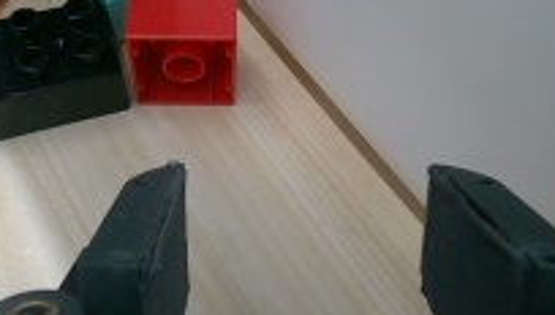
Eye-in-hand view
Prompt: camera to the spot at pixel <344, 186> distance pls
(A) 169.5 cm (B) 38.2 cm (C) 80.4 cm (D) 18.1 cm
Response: D

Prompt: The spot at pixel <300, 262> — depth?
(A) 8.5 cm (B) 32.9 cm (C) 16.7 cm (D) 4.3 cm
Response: C

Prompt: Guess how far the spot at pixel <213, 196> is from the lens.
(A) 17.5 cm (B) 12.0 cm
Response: A

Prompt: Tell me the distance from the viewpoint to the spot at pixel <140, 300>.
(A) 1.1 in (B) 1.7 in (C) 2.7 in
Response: C

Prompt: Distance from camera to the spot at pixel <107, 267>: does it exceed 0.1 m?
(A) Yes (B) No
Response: B

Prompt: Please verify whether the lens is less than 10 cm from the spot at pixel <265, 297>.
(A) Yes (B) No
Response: B

